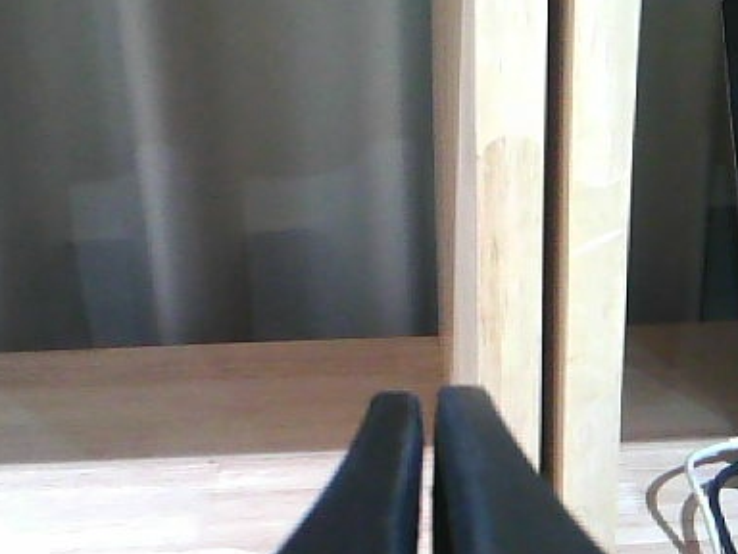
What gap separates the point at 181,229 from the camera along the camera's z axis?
2.117ft

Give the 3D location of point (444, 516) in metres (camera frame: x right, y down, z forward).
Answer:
(0.007, 0.022, 0.089)

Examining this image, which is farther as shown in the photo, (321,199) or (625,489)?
(321,199)

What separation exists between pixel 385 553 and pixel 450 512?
0.037 ft

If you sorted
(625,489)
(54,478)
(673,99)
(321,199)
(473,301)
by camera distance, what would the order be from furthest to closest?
(321,199), (673,99), (54,478), (625,489), (473,301)

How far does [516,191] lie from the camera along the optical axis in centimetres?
24.6

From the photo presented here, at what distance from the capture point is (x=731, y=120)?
480 mm

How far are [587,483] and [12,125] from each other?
0.473 metres

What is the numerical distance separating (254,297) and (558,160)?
43.9cm

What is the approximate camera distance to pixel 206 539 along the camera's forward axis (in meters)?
0.428

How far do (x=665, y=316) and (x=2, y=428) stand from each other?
41.4 centimetres

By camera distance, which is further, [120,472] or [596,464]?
[120,472]

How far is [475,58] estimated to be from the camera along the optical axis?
0.763 feet

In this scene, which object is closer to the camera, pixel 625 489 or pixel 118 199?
pixel 625 489

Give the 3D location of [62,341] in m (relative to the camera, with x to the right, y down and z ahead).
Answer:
(-0.210, 0.044, 0.675)

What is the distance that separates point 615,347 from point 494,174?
0.064 m

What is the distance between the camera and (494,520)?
8.0 centimetres

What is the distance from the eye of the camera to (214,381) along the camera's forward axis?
572 millimetres

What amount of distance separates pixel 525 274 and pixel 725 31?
0.294m

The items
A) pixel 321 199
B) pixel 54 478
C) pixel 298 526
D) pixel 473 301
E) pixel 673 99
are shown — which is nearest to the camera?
pixel 298 526

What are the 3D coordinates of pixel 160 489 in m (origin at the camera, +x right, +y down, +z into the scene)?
(-0.097, 0.099, 0.462)

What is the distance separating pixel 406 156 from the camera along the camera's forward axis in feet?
2.045

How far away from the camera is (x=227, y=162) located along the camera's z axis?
2.084ft
